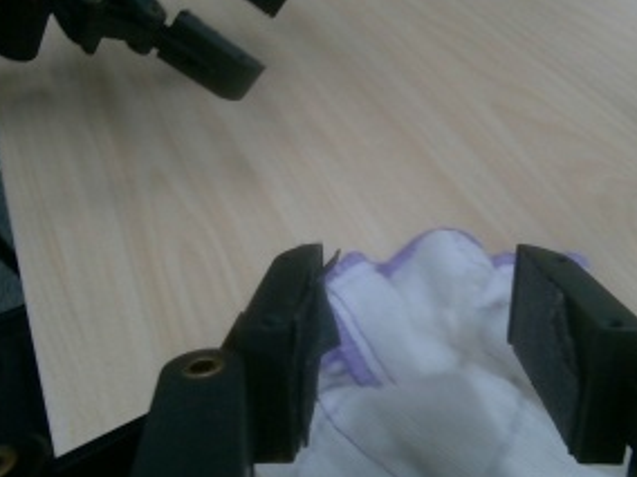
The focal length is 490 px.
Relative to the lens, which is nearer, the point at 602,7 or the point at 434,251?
the point at 434,251

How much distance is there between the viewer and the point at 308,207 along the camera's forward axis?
22.7 centimetres

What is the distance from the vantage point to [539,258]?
8.9cm

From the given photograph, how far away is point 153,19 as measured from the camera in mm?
195

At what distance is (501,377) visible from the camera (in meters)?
0.159

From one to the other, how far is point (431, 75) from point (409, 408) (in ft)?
0.638

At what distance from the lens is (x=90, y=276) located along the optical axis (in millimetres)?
215

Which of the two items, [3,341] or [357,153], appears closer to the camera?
[357,153]

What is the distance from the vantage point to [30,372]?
33.4 cm

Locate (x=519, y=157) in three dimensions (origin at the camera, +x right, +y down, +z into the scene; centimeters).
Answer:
(10.0, -4.0, 23.5)

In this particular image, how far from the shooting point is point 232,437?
0.056 meters

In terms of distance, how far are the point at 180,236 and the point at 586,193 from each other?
0.188 meters

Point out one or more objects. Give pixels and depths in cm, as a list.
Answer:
- crumpled white purple-edged cloth [427, 359]: 16.6 cm

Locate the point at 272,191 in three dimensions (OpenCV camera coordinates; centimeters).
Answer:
(-2.1, -2.2, 23.4)

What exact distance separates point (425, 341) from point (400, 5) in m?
0.241

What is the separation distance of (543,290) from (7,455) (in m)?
0.081

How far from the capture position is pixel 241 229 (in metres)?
0.223

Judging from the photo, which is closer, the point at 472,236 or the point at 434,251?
the point at 434,251
